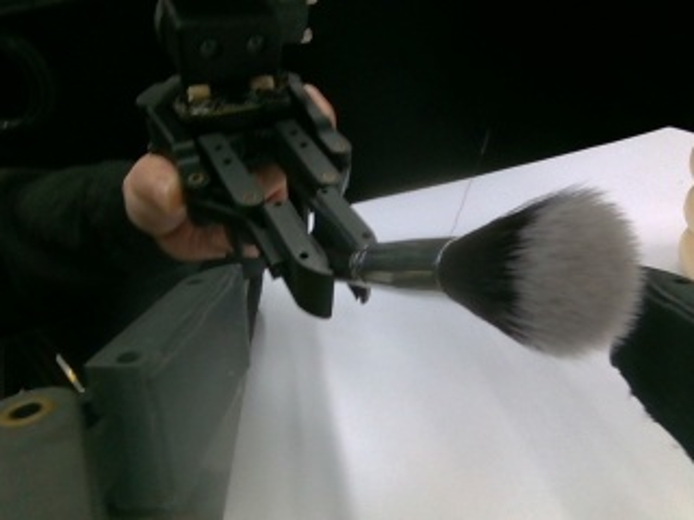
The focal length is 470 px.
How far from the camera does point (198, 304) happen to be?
0.279 ft

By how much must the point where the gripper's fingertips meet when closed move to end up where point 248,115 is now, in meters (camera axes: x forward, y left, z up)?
(0.099, 0.062, 0.069)

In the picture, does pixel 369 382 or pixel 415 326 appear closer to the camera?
pixel 369 382

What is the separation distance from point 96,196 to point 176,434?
0.28 meters

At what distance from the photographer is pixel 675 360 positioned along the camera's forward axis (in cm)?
7.0

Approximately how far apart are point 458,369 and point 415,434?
0.05 meters

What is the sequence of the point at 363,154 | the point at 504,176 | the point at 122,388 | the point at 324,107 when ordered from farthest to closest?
the point at 363,154
the point at 504,176
the point at 324,107
the point at 122,388

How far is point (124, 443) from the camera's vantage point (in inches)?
2.66

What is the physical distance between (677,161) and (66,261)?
0.56 m

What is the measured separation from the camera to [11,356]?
1251 millimetres

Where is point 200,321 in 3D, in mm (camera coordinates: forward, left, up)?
(81, 24, -10)

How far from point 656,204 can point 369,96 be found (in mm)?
536

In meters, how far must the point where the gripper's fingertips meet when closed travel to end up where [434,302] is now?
0.25

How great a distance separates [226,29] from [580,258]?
17.5 cm

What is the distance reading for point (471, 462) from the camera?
0.23m

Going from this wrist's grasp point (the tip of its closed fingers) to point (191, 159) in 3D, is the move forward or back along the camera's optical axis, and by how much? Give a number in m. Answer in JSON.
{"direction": "forward", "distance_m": 0.074}

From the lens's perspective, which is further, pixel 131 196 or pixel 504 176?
pixel 504 176

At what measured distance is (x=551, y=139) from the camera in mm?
874

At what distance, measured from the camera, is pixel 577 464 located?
217 millimetres

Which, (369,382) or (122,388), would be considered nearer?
(122,388)

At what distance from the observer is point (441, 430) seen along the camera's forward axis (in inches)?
10.04

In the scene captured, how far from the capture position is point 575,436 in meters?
0.23

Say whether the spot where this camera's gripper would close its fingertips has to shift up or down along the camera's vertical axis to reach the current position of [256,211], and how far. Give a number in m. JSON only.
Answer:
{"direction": "up", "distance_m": 0.024}

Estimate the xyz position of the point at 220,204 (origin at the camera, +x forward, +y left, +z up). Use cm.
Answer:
(17.8, 4.6, 2.0)

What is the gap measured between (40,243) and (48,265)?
16 mm

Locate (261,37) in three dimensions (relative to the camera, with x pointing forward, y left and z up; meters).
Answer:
(0.201, 0.035, 0.093)

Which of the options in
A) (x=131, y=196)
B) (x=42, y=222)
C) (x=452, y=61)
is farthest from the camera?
(x=452, y=61)
